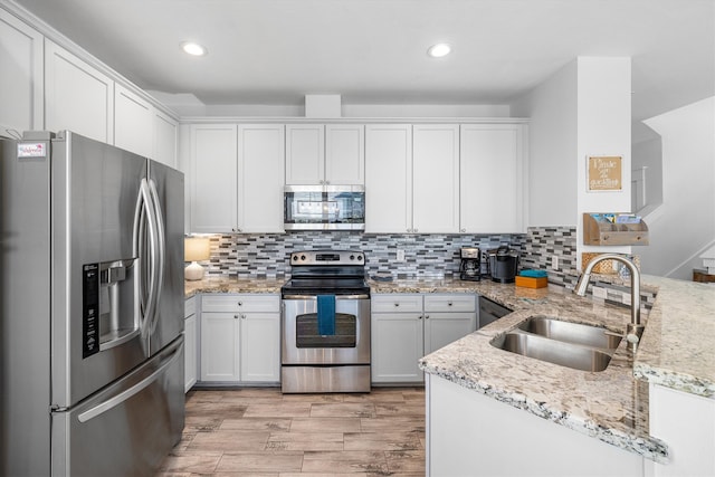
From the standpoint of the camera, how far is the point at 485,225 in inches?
124

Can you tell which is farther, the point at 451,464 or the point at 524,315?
the point at 524,315

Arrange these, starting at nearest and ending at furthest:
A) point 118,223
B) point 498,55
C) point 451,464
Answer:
1. point 451,464
2. point 118,223
3. point 498,55

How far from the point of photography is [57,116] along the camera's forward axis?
174 centimetres

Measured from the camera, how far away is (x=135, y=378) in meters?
1.62

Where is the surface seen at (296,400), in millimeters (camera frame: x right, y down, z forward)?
(-491, 1306, 2664)

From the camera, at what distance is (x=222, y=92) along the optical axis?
3.05m

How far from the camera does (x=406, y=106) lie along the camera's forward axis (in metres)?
3.40

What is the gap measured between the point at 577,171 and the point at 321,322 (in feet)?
7.52

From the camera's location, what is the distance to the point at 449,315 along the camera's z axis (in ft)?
9.41

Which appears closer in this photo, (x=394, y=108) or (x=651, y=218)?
(x=394, y=108)

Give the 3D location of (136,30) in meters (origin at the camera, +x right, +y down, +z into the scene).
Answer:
(-1.40, -1.32, 2.10)

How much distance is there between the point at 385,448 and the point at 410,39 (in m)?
2.65

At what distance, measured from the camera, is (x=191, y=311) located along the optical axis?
2.72 metres

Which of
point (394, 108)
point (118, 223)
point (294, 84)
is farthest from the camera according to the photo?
point (394, 108)

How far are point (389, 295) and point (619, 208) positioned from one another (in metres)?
1.88

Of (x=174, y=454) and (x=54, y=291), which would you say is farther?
(x=174, y=454)

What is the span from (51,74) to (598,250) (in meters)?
3.59

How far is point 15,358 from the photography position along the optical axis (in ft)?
4.20

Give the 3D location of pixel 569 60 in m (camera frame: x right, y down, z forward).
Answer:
(1.60, -1.35, 2.50)

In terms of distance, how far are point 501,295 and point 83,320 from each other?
246 centimetres

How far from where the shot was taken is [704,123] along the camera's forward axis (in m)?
3.83

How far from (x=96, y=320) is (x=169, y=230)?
2.18 ft
